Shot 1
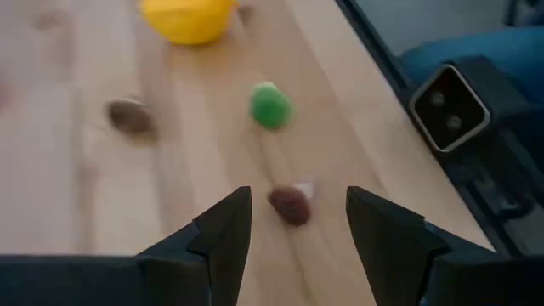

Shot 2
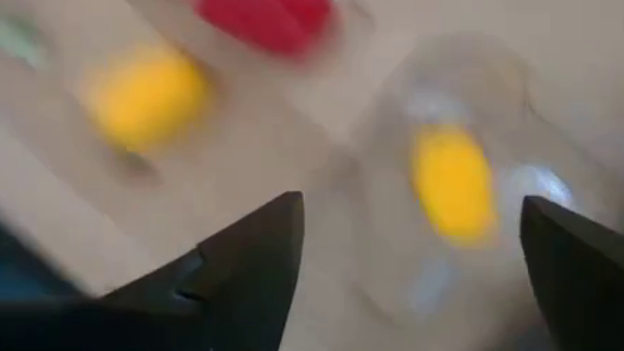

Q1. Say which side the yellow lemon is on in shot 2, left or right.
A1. right

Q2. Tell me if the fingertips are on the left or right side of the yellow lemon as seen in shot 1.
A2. right

